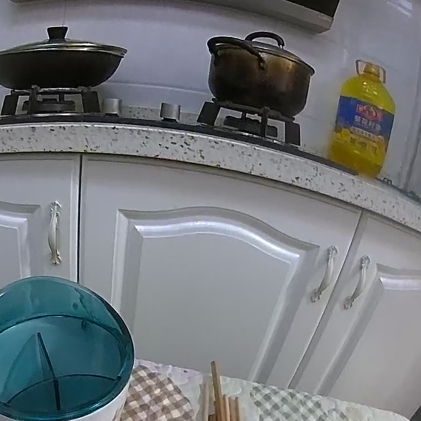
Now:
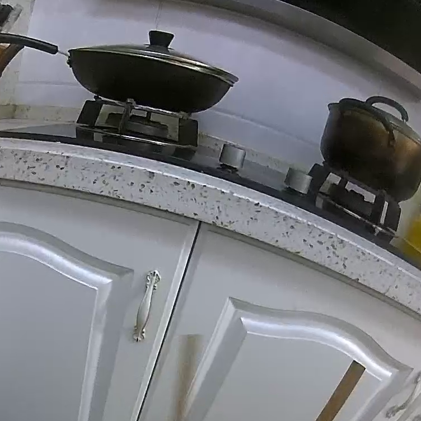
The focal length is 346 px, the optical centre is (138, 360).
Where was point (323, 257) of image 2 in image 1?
[180, 154]
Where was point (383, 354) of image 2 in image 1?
[279, 234]
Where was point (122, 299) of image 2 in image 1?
[37, 232]
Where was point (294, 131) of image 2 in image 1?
[199, 86]
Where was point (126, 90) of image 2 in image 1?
[35, 80]
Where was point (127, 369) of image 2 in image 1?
hidden
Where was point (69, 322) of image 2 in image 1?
[3, 262]
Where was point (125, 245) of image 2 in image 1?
[30, 187]
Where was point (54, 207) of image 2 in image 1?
out of view
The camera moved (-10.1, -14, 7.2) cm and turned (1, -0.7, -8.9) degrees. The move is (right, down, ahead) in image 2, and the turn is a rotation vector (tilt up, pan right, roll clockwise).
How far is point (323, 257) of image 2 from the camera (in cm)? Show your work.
In image 1: (180, 154)
Lens distortion: too large to triangulate
Depth ≈ 32.8 cm
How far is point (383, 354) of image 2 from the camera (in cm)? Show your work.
In image 1: (279, 234)
Lens distortion: too large to triangulate
Depth ≈ 40.7 cm
